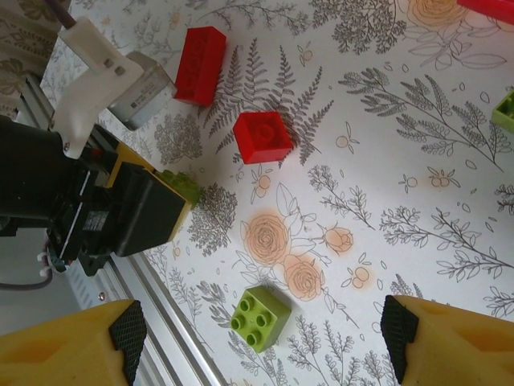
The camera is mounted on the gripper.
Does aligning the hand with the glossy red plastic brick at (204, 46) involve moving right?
no

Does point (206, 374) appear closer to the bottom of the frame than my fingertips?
Yes.

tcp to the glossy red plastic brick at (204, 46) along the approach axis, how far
About 8.9 inches along the axis.

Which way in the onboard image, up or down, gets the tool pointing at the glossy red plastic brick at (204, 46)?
Shift up, then it points at the glossy red plastic brick at (204, 46).

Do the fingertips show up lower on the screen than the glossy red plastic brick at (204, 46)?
Yes.

